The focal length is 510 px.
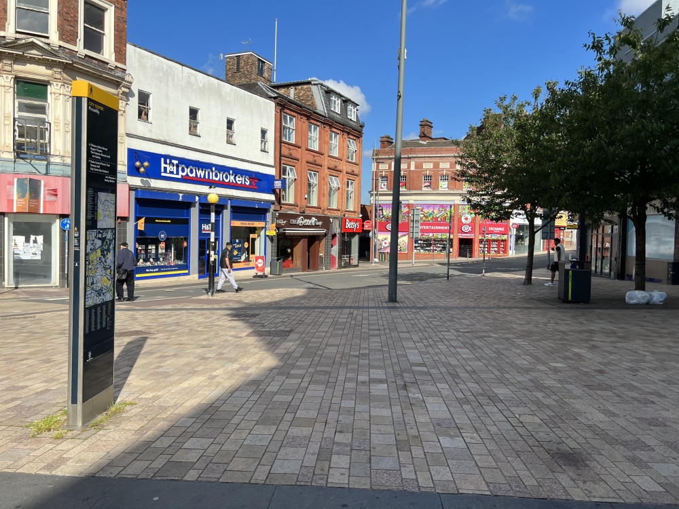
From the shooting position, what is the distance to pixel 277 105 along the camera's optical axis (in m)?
29.6

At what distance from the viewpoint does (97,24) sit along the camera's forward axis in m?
19.3

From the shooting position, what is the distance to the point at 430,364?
23.8 feet

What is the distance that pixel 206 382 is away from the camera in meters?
6.20

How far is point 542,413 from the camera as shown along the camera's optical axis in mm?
5211

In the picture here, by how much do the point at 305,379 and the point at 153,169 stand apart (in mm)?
17573

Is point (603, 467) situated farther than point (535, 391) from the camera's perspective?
No

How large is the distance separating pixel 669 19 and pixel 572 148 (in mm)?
4254

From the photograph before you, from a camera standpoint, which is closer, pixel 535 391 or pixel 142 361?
pixel 535 391

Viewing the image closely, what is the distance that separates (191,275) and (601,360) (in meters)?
19.3

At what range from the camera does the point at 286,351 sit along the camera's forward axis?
7973mm

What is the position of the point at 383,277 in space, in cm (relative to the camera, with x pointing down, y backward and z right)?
(123, -2684, 230)

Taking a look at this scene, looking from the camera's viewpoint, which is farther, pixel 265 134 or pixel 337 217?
pixel 337 217

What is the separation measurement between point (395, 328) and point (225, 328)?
3.39 meters

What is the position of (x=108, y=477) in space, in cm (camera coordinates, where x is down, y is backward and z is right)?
(163, -374, -169)

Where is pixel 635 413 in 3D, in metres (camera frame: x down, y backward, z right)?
(1.62, -5.21, 3.01)

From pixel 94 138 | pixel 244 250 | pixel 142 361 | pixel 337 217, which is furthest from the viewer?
pixel 337 217

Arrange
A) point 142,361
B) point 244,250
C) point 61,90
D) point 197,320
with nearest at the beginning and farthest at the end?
1. point 142,361
2. point 197,320
3. point 61,90
4. point 244,250

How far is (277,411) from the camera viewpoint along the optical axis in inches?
203

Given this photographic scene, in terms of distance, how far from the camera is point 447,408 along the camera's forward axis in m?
5.36

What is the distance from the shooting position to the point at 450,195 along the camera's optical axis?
2093 inches

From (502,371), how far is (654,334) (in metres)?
4.63

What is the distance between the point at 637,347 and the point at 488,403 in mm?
4427
